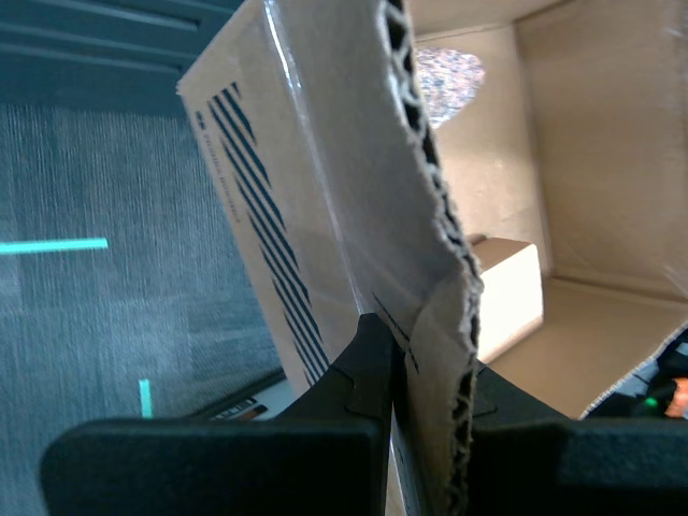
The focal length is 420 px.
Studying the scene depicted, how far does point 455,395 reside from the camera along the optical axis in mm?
63

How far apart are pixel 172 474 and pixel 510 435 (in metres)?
0.034

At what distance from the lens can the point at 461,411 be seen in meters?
0.060

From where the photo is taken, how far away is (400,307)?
0.308 feet

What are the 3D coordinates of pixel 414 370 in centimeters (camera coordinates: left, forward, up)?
(-1.2, 8.1, -2.1)

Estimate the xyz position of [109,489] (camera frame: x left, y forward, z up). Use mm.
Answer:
(21, 36, -19)

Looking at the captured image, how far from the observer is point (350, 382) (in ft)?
0.224

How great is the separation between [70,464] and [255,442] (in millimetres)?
16

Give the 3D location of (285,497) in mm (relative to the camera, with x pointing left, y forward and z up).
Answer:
(6, 37, -20)

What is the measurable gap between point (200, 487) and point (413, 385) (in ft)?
0.171

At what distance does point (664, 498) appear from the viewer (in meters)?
0.037

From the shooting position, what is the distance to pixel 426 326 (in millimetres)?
76

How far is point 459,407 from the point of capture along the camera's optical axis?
61 millimetres

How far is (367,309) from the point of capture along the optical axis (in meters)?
0.116

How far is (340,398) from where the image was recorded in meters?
0.063
